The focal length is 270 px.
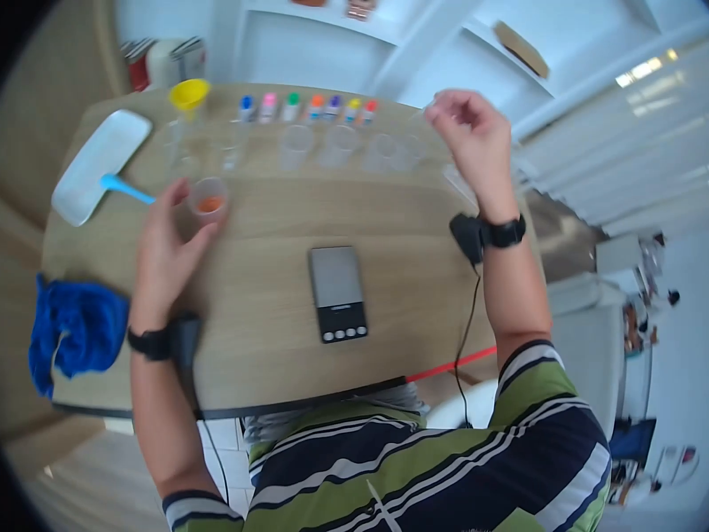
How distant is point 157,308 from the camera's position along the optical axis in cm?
23.9

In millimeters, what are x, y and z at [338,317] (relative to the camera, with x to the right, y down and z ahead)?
(-24, 74, 389)

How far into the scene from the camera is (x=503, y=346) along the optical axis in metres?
0.368

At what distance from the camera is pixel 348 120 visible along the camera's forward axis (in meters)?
0.465

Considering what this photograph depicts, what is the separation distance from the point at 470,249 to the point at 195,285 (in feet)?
1.119

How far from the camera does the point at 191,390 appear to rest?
290mm

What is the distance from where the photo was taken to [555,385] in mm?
234

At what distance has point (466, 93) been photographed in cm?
24.0

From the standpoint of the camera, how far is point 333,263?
0.406 meters

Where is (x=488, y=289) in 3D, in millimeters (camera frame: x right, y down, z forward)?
(190, 34, 355)

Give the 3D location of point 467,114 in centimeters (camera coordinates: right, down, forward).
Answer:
(13.7, -19.2, 28.2)

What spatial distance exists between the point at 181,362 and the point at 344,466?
0.770 feet

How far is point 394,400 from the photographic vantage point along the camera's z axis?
18.63 inches

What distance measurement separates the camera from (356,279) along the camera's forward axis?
1.347 ft
